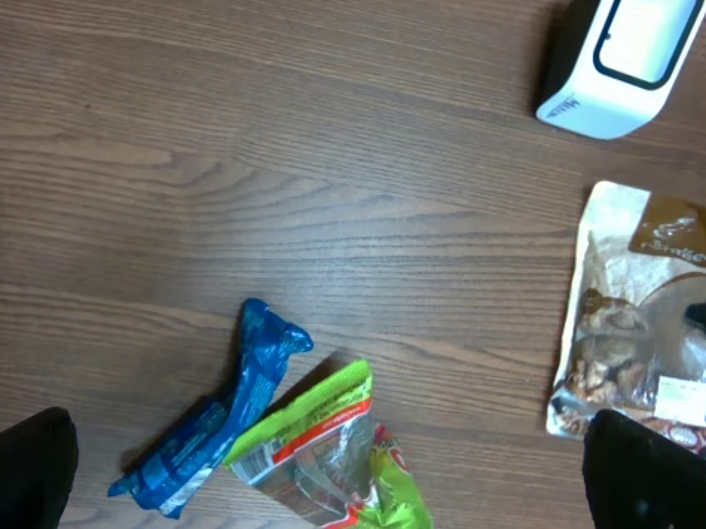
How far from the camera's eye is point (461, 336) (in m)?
0.43

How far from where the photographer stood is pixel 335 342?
0.40m

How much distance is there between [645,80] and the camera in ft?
1.33

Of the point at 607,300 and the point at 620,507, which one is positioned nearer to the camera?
the point at 620,507

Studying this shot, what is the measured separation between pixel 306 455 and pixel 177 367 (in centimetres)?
12.3

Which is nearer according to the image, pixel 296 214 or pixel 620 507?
pixel 620 507

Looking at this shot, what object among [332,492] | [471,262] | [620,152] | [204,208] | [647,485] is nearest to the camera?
[647,485]

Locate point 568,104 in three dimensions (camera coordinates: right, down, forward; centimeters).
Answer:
(18.3, -13.6, 42.0)

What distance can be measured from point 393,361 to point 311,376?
71 millimetres

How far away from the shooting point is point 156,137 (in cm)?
37.6

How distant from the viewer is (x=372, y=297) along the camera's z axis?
0.41 meters

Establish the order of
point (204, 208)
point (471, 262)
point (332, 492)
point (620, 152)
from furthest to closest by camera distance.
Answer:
point (620, 152) > point (471, 262) > point (204, 208) > point (332, 492)

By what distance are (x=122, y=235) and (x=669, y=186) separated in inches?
19.93

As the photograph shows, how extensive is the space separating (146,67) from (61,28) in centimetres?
6.9

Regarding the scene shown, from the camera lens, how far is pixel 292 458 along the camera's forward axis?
34.7 centimetres

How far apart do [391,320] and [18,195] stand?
31.1cm

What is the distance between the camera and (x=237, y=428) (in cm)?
33.8

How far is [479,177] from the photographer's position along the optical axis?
44.0 cm

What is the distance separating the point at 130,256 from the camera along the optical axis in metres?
0.37

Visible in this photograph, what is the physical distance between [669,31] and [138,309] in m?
0.47

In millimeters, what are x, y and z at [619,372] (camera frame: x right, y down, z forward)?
(250, 102, 467)

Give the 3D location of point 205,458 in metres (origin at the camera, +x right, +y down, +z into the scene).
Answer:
(-0.105, 0.138, 0.335)

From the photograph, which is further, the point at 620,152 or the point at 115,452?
the point at 620,152
